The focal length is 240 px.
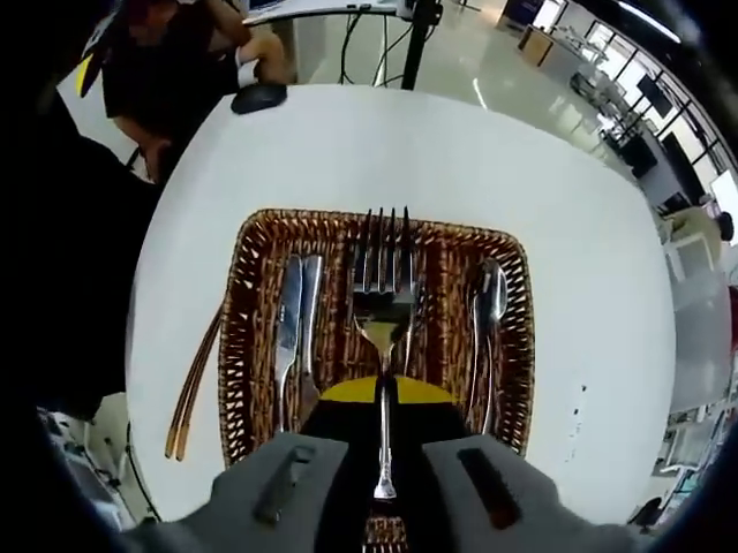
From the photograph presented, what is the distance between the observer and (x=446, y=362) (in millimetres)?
201

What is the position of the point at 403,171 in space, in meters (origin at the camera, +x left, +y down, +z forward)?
(-0.026, -0.117, 0.274)

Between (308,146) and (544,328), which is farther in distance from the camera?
(308,146)

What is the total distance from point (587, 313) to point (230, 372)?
0.41 m

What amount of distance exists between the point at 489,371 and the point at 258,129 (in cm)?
42.0

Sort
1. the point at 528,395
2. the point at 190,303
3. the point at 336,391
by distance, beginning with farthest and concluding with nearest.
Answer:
1. the point at 190,303
2. the point at 528,395
3. the point at 336,391

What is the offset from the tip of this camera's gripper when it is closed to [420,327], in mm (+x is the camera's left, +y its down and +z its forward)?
(-23, -2, 82)

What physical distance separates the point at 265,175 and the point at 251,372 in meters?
0.22

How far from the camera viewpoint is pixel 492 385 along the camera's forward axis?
7.73 inches

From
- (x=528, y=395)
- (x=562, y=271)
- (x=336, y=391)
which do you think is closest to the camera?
(x=336, y=391)

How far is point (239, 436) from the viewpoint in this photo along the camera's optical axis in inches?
5.76

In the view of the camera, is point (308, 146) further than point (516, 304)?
Yes

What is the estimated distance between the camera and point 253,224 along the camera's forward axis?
0.593 feet

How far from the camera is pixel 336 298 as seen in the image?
0.21 m

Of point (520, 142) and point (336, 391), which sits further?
point (520, 142)

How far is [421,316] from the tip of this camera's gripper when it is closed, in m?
0.09

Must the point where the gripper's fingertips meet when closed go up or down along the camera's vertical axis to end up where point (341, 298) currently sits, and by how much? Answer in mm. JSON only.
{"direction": "up", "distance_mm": 28}

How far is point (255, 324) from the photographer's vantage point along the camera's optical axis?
0.645 feet

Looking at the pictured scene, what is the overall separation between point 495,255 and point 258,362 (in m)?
0.24

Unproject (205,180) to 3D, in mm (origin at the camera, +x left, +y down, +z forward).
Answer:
(233, -117, 245)

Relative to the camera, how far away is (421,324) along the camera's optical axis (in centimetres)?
21.0

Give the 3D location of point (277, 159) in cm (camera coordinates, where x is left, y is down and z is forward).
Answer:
(13.1, -13.7, 26.4)

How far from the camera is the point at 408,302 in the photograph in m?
0.13

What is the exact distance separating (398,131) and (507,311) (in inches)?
10.45

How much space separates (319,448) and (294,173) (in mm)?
276

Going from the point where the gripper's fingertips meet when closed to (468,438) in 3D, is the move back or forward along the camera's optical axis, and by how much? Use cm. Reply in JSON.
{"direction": "back", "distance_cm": 6.8}

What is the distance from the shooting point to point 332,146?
0.28m
